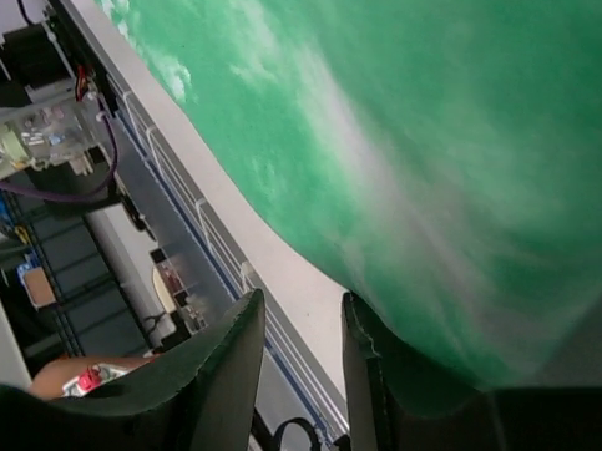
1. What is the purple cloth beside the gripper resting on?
The cloth is green and white, not purple; it's on a pale surface.
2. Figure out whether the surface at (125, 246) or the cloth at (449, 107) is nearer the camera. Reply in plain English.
Going with the cloth at (449, 107).
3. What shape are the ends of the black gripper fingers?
They taper to narrow, blunt tips.
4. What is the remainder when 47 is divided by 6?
The remainder is 5.
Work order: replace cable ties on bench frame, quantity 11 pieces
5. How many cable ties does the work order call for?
11 pieces
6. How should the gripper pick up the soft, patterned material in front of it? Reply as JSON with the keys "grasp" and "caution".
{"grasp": "pinch a loose edge or fold between the fingertips", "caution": "lift slowly so it doesn't snag or slip"}
